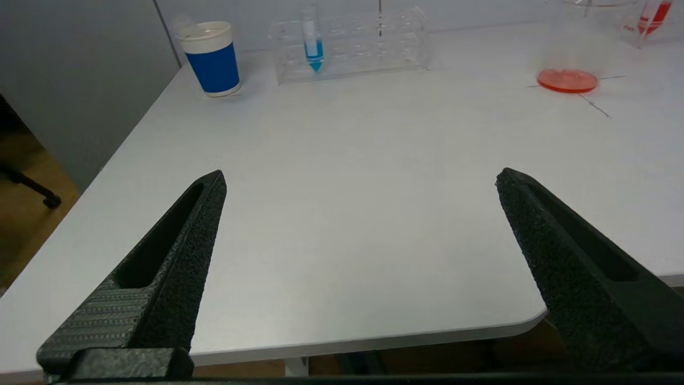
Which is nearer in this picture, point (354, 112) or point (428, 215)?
point (428, 215)

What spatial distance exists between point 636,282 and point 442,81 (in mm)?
460

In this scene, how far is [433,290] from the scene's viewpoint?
0.791 ft

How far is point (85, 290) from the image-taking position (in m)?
0.272

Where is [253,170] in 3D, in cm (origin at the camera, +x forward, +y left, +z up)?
(37.1, 9.1, 2.1)

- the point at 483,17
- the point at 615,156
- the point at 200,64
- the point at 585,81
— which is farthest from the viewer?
the point at 483,17

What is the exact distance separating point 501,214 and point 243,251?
0.715ft

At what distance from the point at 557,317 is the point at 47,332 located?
0.318 m

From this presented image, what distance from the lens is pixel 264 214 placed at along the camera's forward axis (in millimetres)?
318

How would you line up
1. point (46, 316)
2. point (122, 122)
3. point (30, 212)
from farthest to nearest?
point (30, 212)
point (122, 122)
point (46, 316)

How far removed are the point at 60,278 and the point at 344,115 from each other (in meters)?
0.333

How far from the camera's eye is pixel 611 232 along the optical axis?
26.3 cm

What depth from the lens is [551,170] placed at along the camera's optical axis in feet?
1.058

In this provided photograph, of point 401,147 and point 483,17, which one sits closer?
point 401,147

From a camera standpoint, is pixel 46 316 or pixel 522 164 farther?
pixel 522 164

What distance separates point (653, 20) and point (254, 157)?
0.619 metres

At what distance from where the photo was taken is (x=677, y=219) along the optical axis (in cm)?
26.6

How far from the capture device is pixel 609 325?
2.75 inches

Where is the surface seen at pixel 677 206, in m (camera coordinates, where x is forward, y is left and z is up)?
(0.275, -0.273, -0.013)

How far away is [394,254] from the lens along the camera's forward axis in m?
0.269

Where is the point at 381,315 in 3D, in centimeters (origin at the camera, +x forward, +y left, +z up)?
(23.1, -2.9, -8.4)

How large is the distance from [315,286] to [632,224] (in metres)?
0.250

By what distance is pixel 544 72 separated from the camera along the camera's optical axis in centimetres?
45.2
